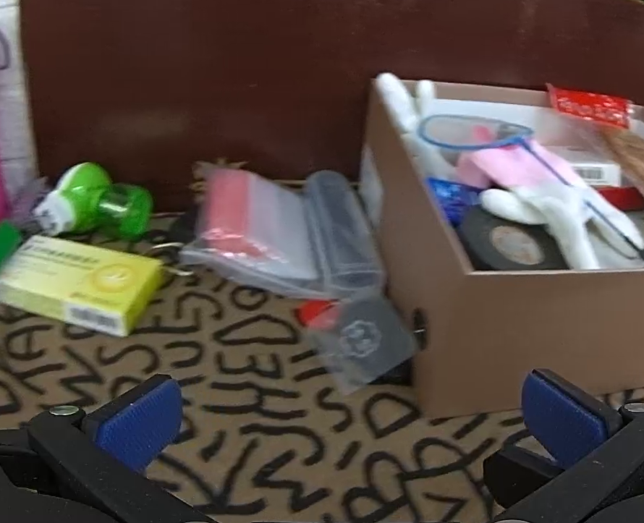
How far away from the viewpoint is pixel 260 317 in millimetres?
375

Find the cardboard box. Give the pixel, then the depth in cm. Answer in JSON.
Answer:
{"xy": [586, 329], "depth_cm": 27.9}

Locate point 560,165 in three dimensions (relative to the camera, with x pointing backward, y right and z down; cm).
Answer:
(-38.3, 18.3, -7.4)

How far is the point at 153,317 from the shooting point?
36.5 cm

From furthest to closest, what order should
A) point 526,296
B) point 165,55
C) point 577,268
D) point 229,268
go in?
point 165,55, point 229,268, point 577,268, point 526,296

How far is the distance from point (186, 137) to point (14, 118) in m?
0.173

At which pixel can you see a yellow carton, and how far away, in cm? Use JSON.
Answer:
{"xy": [79, 286], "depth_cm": 35.1}

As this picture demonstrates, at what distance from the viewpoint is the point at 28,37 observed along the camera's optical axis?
1.289ft

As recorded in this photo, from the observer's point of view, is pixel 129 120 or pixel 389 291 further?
pixel 129 120

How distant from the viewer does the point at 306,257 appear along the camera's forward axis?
423 millimetres

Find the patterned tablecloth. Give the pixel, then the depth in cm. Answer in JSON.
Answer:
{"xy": [43, 372], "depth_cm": 31.5}

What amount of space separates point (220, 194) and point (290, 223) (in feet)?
0.206

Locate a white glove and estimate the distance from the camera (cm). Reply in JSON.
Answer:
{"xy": [564, 210], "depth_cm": 31.4}

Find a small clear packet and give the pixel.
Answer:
(369, 340)

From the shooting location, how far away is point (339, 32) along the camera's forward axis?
430 mm

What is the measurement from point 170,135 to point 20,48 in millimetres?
165

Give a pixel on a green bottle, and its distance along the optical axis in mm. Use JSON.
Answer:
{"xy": [94, 199], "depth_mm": 428}

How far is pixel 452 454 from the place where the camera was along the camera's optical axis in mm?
295

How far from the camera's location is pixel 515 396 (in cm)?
31.4

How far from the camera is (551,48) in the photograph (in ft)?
1.484

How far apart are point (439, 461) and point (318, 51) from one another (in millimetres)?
337

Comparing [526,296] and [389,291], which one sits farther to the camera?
[389,291]

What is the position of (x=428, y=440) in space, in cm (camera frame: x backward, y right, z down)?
(-30.4, 6.2, 10.7)
